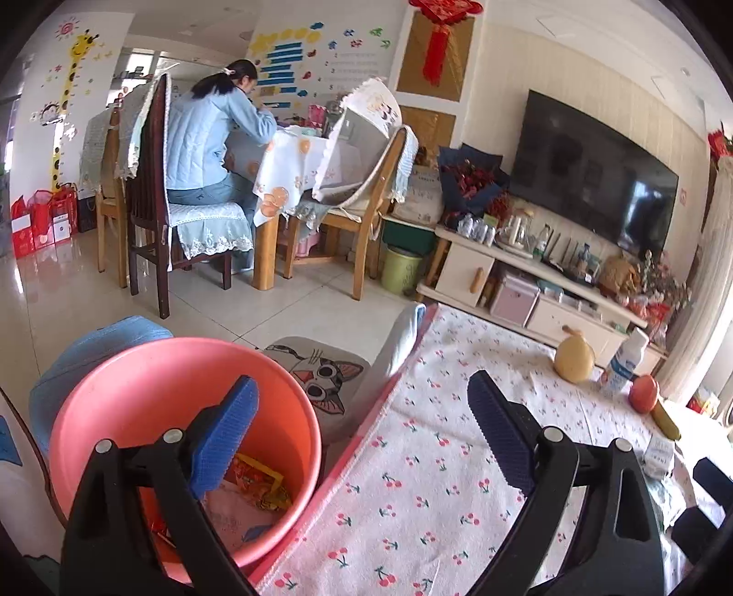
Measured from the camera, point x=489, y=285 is 1.4 metres away.
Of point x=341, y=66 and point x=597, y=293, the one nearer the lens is point x=597, y=293.
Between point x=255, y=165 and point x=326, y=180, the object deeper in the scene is point x=326, y=180.
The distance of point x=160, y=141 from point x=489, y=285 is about 1.6 metres.
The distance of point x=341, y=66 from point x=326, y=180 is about 1.1 metres.
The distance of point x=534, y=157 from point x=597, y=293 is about 0.9 metres.
